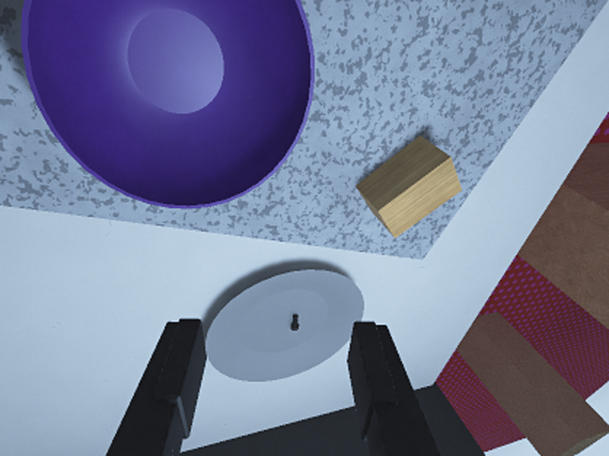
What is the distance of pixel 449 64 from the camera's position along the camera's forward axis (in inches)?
15.34

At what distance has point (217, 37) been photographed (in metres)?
0.30

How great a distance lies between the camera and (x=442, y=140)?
17.32 inches

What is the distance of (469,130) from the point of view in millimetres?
446

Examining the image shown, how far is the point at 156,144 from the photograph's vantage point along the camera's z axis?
1.024ft

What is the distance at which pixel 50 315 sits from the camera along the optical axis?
0.38 meters

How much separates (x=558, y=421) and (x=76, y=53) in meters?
2.20

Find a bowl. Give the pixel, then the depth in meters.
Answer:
[168, 59], 0.295 meters

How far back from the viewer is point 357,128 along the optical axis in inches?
15.45

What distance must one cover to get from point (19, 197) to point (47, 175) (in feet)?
0.11

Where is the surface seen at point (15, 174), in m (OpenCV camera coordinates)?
(-0.242, -0.043, 0.300)

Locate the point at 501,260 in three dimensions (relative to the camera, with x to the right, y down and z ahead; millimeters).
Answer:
(332, 59, 632)

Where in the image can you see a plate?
(267, 321)

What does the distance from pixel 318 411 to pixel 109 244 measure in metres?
0.59

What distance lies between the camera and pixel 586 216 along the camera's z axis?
3.787ft
